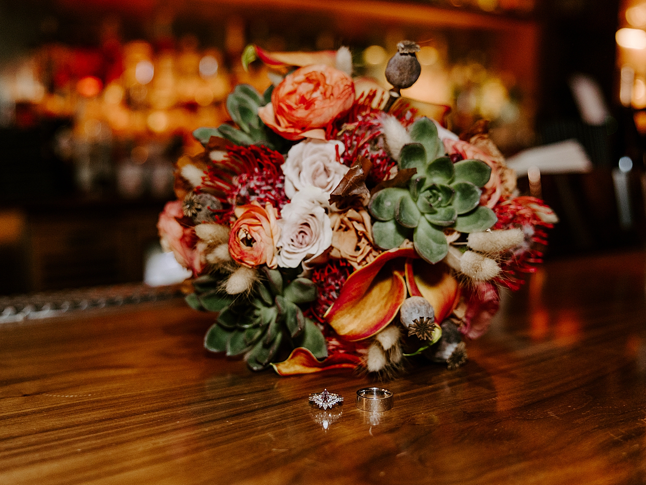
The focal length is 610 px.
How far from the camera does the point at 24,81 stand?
8.03 ft

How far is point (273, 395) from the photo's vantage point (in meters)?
0.52

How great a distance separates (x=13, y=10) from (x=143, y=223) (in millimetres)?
1042

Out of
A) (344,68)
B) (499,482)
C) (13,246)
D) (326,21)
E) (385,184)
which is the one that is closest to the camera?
(499,482)

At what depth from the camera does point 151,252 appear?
91.5 inches

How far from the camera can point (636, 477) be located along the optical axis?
0.37 m

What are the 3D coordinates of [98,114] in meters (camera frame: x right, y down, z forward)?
(-0.92, -0.53, 2.49)

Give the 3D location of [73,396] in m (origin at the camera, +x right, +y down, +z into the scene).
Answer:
(-0.21, 0.13, 0.52)

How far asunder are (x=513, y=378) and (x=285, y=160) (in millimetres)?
298

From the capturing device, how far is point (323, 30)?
9.64 feet

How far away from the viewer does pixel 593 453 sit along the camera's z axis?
1.34ft

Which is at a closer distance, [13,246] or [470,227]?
[470,227]

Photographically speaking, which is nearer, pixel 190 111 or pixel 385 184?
pixel 385 184

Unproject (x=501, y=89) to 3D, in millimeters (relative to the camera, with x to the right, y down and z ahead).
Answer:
(893, -765, 3028)

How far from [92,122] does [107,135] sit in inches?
4.1

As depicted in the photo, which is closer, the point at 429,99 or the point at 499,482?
the point at 499,482

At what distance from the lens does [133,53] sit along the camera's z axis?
100 inches

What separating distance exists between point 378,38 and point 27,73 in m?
1.57

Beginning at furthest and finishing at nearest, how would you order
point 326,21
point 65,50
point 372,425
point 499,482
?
1. point 326,21
2. point 65,50
3. point 372,425
4. point 499,482

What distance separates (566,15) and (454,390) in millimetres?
3102

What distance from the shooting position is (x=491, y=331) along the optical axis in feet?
2.43

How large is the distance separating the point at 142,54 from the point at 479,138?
7.38ft

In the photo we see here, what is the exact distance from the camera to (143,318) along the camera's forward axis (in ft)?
2.67
